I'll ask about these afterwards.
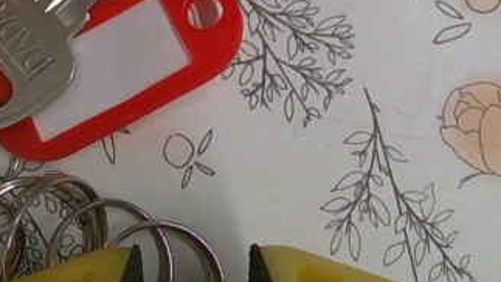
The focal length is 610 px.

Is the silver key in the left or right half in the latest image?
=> left
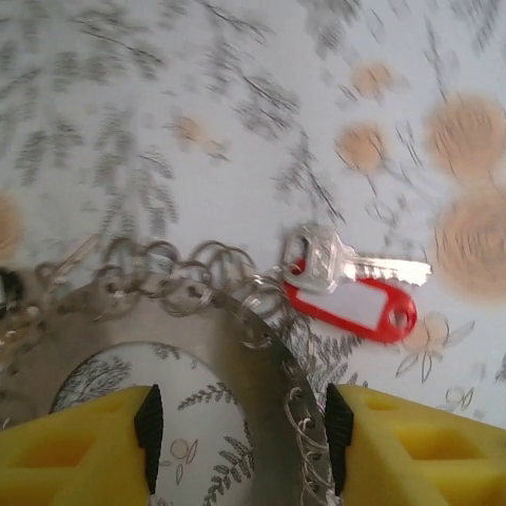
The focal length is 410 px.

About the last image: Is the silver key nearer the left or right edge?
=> right
